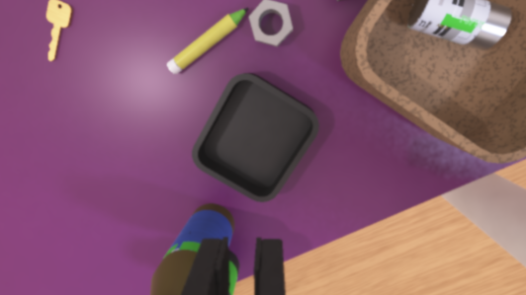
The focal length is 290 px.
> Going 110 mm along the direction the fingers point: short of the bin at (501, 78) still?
yes
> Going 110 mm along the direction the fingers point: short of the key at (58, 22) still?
yes
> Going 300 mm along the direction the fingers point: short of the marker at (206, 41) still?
no
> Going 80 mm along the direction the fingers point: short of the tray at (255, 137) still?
yes
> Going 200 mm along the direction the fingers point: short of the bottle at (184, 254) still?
no
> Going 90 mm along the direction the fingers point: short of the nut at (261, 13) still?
yes
